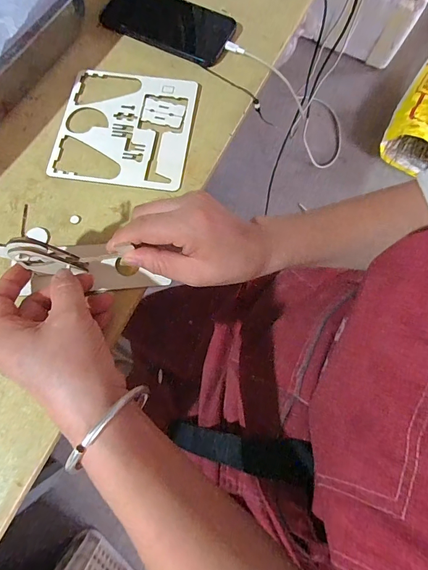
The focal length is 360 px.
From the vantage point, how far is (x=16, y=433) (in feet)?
0.998

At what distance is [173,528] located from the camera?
240mm

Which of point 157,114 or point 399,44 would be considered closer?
point 157,114

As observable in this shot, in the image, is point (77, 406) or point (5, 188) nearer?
point (77, 406)

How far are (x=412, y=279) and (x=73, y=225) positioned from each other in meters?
0.299

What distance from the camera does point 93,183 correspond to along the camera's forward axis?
1.190ft

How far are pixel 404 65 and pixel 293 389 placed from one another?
151.8cm

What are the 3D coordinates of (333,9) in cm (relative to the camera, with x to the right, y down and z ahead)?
(42.8, -99.0, 120.2)

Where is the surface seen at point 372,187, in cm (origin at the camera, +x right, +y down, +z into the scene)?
(52.8, -33.4, 120.6)

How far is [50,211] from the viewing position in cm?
35.4

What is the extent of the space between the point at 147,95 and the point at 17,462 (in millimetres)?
377

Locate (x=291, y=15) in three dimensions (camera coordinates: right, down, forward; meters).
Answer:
(0.100, -0.353, 0.437)

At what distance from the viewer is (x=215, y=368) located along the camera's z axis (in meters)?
0.497

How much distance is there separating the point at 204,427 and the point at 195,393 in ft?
0.229

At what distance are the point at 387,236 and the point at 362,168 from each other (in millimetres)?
1028

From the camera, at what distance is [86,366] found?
0.792 feet

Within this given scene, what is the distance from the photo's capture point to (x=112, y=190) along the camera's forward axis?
0.361m

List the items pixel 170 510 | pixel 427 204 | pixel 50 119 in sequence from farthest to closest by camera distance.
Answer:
pixel 50 119
pixel 427 204
pixel 170 510

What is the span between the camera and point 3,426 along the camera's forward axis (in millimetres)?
306

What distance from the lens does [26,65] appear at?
14.70 inches

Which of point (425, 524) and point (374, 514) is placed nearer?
point (425, 524)

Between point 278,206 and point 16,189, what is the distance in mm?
912

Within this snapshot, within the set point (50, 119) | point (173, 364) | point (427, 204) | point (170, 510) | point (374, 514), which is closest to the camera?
point (374, 514)
